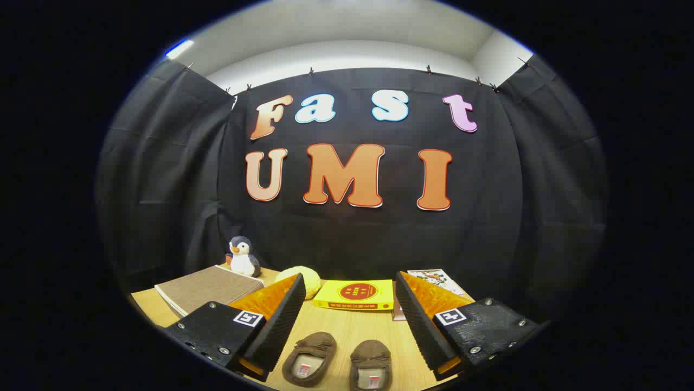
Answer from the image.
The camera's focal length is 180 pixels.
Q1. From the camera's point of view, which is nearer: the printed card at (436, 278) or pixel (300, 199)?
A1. The printed card at (436, 278), by the look of it.

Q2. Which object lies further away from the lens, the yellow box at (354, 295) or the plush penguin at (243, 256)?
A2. It's the plush penguin.

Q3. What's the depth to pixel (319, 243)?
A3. Pixel (319, 243) sits about 80.0 centimetres away.

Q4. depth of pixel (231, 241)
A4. That's 58.4 centimetres.

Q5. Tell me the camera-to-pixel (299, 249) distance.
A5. It's 82.1 centimetres away.

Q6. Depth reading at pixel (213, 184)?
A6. Maybe 90.5 centimetres.

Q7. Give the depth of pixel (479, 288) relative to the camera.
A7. 65.7 centimetres or so.

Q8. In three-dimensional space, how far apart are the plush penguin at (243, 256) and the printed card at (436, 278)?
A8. About 73.8 centimetres.

